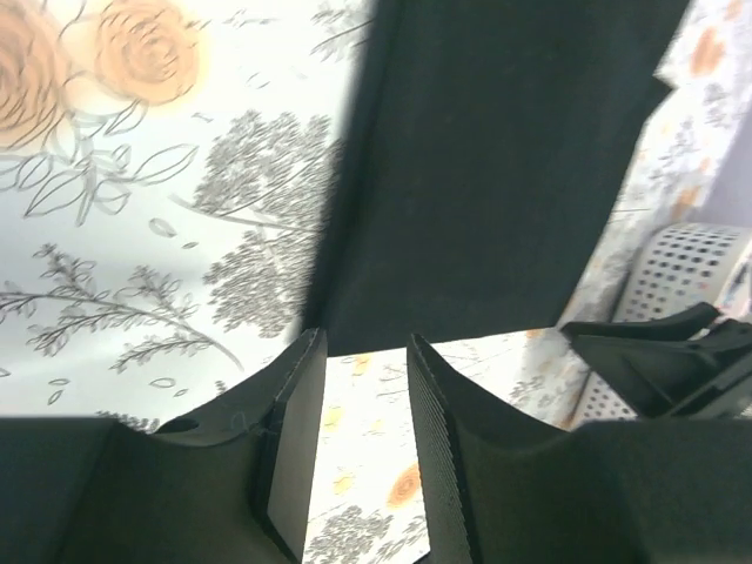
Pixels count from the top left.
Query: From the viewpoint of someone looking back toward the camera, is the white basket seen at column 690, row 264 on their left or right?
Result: left
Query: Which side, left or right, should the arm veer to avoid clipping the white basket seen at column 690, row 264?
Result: left
